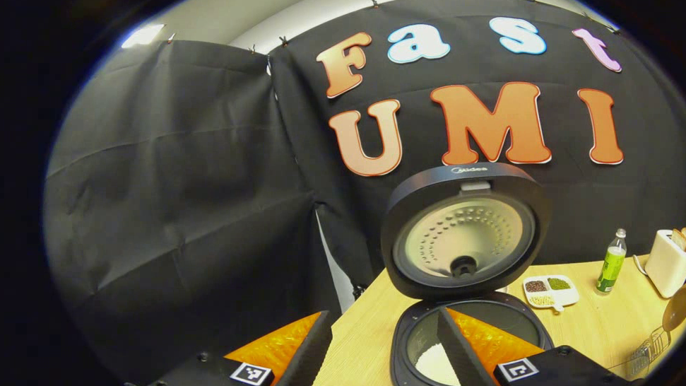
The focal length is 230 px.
Query: How much further from the camera does the spot at pixel (223, 104) appear to be than the spot at pixel (338, 358) in millimetres? Answer in JSON.
Result: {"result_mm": 371}
Query: ok so the spot at pixel (319, 283) and the spot at pixel (388, 231), which one is further away from the camera in this shot
Answer in JSON.
Result: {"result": "spot at pixel (319, 283)"}
Query: Relative to the camera, is the spot at pixel (335, 78) farther off than the spot at pixel (395, 54)? Answer in JSON.
Result: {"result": true}
Query: If I'm looking through this camera, how far away is the spot at pixel (343, 218) in millimetres? Answer in JSON.
Result: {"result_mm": 1086}
